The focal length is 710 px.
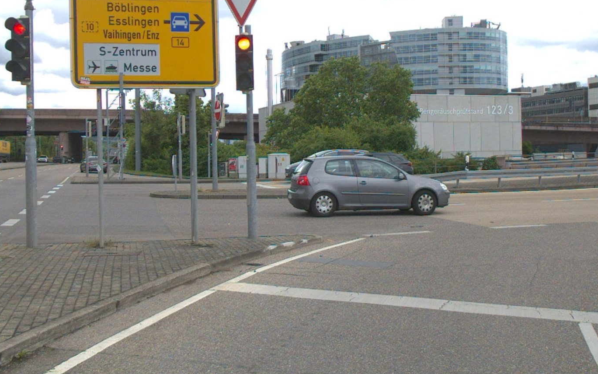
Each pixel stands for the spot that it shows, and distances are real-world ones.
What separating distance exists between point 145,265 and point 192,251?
147 centimetres

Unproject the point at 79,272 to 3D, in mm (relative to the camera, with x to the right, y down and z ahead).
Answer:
(-2598, 959, 8388)

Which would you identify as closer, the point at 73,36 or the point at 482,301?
the point at 482,301

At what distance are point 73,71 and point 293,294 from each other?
17.3 ft

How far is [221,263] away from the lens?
29.8 ft

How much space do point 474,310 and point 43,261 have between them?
548 cm

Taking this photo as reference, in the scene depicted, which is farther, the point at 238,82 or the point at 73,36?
the point at 238,82

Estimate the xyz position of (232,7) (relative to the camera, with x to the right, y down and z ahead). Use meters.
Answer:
(-1.15, -2.93, 12.00)

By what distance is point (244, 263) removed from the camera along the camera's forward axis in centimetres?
976

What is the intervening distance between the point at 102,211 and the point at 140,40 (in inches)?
369

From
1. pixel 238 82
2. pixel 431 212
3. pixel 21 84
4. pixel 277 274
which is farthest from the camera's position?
pixel 431 212

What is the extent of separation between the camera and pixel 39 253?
1025 cm

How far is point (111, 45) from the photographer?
10.7m

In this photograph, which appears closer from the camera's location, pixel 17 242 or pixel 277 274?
pixel 277 274

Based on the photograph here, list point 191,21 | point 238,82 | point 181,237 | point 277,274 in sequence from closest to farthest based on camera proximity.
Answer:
point 277,274 → point 191,21 → point 238,82 → point 181,237

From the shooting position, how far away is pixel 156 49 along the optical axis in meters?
10.9

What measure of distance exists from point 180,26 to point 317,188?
712 centimetres

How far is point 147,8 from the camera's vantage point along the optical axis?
428 inches

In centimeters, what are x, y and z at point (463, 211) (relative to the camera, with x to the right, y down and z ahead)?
(440, 61, 1898)

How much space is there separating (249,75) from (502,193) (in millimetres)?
16600

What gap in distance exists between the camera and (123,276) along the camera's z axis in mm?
8055

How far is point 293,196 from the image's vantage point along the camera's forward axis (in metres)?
17.1

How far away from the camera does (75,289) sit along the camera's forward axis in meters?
7.23
